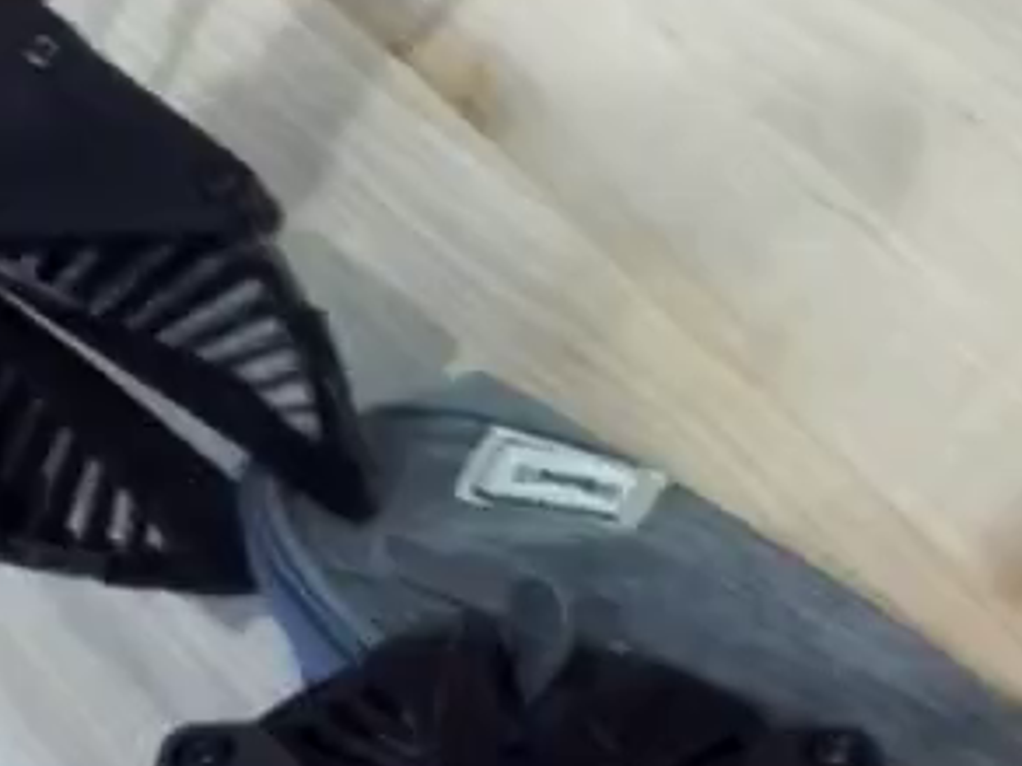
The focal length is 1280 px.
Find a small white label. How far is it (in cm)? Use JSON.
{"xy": [540, 473], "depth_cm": 24.7}
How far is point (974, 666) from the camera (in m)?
0.273
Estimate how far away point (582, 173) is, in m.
0.305
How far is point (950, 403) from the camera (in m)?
0.280
